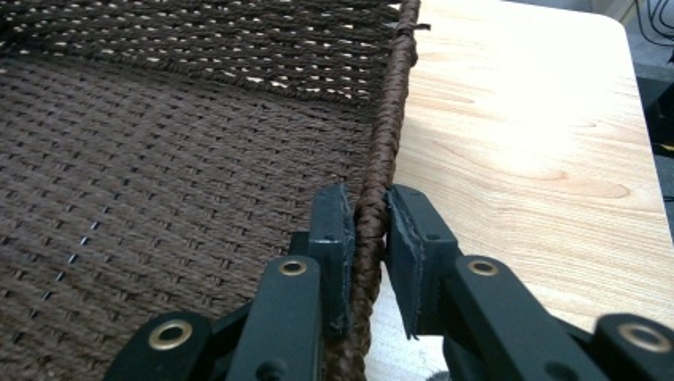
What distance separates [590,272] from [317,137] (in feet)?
0.651

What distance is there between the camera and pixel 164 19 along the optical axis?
0.261 meters

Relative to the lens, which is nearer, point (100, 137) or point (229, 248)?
point (229, 248)

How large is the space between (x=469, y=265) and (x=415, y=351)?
0.140 metres

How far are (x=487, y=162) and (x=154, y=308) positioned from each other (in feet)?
0.793

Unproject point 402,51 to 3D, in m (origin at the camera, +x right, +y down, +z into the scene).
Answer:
(0.035, -0.073, 0.181)

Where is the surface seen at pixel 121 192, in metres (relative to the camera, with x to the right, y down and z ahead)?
(-0.145, 0.002, 0.232)

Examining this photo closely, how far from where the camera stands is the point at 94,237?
214 millimetres

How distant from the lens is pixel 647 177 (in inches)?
9.90

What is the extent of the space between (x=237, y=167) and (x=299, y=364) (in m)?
0.209

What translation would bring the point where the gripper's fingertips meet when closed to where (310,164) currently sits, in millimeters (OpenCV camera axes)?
(-27, -25, 130)

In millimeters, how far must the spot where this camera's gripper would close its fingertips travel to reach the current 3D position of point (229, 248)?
125

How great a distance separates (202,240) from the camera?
21.3 centimetres

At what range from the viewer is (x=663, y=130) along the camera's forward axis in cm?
109.6

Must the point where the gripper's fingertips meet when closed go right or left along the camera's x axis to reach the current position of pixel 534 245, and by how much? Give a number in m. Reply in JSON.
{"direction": "right", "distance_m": 0.120}

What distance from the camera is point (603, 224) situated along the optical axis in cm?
23.1

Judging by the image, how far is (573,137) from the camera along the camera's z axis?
0.274m

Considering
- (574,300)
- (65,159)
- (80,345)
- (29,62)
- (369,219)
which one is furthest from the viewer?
(29,62)

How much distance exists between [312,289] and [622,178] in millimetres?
285

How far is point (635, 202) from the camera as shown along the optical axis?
0.786ft

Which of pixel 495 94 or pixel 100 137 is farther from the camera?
pixel 495 94

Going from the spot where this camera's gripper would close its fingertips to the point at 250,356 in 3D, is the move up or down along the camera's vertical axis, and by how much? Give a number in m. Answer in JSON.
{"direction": "down", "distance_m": 0.018}

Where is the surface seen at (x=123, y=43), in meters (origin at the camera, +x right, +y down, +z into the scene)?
(-0.178, -0.123, 0.287)

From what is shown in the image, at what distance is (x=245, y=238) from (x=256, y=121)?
99 millimetres

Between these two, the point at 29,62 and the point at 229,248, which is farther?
the point at 29,62

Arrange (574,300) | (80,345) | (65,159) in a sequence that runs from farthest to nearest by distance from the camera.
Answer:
(65,159), (574,300), (80,345)

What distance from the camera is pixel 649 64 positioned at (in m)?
1.292
